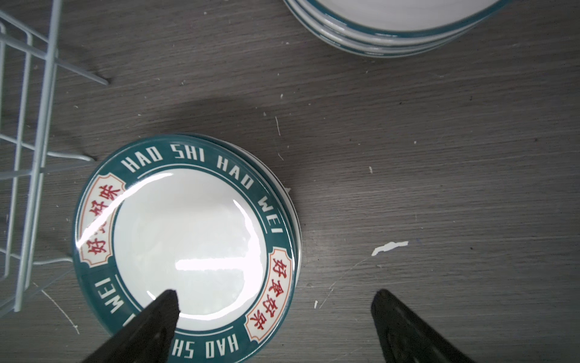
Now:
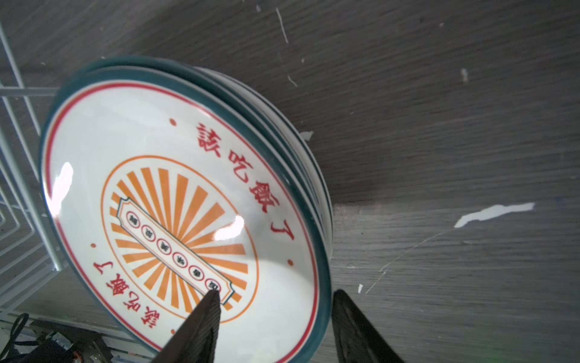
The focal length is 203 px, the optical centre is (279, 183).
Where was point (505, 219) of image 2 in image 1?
[396, 250]
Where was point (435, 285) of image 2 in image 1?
[363, 297]
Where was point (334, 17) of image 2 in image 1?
[307, 129]
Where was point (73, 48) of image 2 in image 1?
[113, 103]
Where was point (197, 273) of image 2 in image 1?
moved
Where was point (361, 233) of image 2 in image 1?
[317, 259]
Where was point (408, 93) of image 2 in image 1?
[345, 174]
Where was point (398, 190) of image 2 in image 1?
[340, 230]
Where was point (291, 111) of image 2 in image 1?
[278, 174]
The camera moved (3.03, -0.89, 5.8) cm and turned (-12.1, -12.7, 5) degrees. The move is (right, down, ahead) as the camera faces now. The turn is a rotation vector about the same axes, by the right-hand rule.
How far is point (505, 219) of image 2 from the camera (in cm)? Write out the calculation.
In image 1: (396, 250)
Lens distortion: small
Without the rotation = (396, 250) rotated by (12.1, 12.7, -5) degrees = (463, 199)
Parallax in x = 463 - 505 = -42 px
Pixels from centre = 463 - 279 = 184 px
Depth = (focal length * move right - pixels from centre * move ahead) / parallax = (203 * 3.03 - 184 * 5.8) / (-42) = (615.09 - 1067.2) / (-42) = -452.11 / (-42) = 10.8 cm
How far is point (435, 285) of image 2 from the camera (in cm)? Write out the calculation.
In image 1: (363, 297)
Lens distortion: small, but non-square pixels can throw off triangulation
Depth by eye ≈ 13.3 cm
